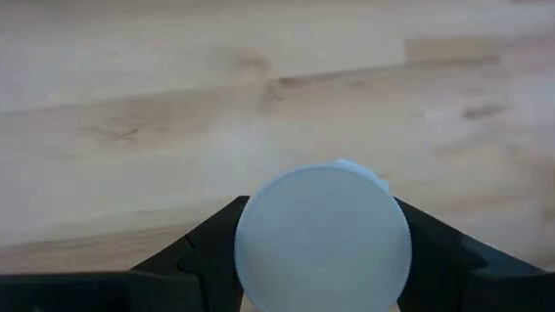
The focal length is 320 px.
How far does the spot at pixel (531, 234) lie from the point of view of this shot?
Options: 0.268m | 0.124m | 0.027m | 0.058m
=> 0.268m
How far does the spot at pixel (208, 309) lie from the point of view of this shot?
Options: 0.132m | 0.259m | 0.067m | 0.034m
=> 0.067m
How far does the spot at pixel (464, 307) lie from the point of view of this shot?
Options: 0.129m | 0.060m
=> 0.060m
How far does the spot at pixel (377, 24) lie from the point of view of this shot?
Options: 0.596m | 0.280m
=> 0.280m
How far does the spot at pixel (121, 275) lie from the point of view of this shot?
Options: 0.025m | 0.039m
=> 0.039m
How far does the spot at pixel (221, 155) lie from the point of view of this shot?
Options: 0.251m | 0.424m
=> 0.251m
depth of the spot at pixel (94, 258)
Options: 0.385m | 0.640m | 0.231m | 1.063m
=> 0.231m
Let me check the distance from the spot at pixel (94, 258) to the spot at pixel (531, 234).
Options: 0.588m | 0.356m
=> 0.356m
